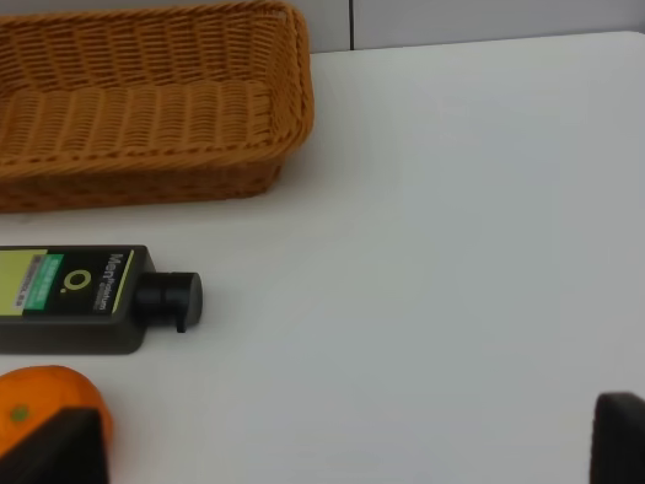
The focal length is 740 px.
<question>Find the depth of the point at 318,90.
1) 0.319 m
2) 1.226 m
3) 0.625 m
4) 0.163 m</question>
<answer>3</answer>
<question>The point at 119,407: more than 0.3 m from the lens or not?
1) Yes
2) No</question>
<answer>1</answer>
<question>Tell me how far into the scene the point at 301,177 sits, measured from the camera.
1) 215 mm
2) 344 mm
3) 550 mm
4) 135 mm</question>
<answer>3</answer>
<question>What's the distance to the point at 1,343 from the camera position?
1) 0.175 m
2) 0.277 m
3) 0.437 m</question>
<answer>3</answer>
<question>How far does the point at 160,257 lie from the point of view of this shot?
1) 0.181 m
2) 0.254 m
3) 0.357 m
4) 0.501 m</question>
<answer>4</answer>
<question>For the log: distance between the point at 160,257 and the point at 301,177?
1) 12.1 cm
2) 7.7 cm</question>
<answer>1</answer>
